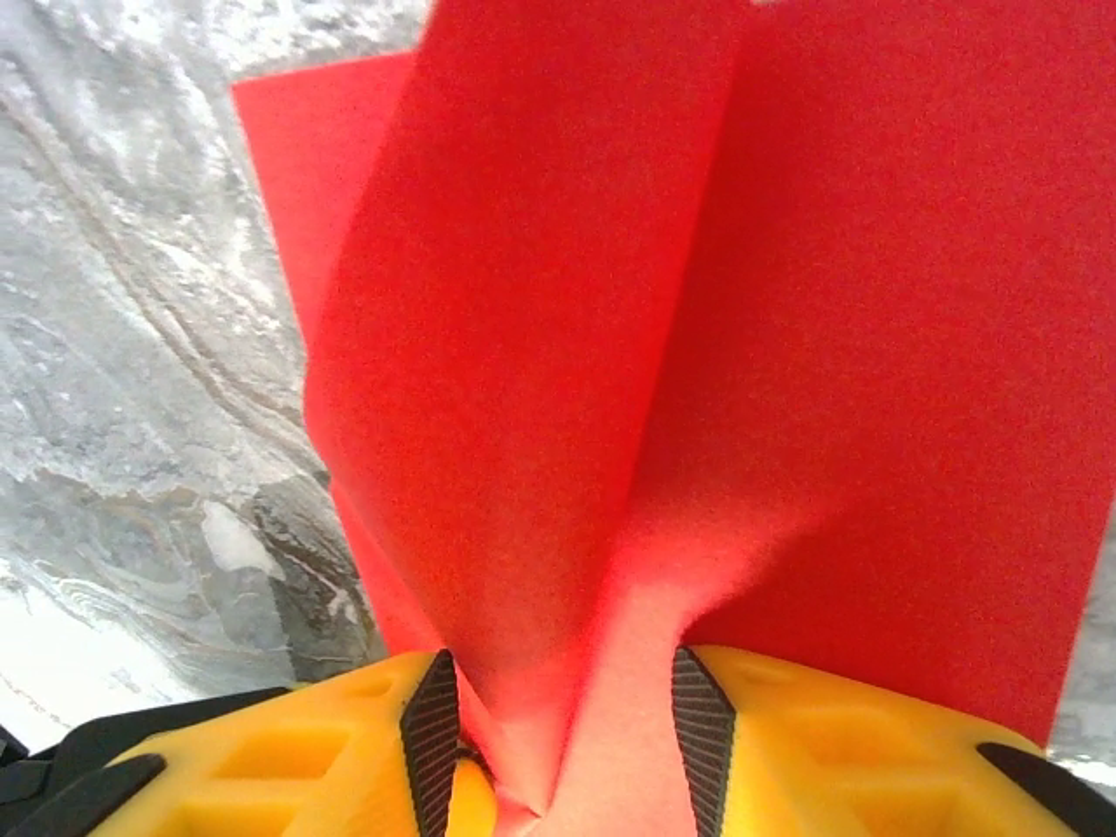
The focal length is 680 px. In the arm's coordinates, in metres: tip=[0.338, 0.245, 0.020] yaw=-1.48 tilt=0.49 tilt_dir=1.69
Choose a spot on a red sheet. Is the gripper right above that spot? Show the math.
Red sheet: at (707, 309)
Where the gripper would land: (586, 650)
Error right in the image ≈ 0.014 m
Error up in the image ≈ 0.052 m
Image right, in the arm's axes = (cos(yaw), sin(yaw)) = (cos(-1.48), sin(-1.48)) = (0.091, -0.996)
Image up, in the arm's axes = (-sin(yaw), cos(yaw)) = (0.996, 0.091)
Move = error right × image right + error up × image up = 0.014 × (0.091, -0.996) + 0.052 × (0.996, 0.091) = (0.053, -0.009) m
Goal = tip + move = (0.338, 0.245) + (0.053, -0.009) = (0.391, 0.236) m
Length of the move = √(0.053² + (-0.009)²) = 0.054 m
Lined up (within 0.02 m)? 0.054 ≥ 0.02, so no
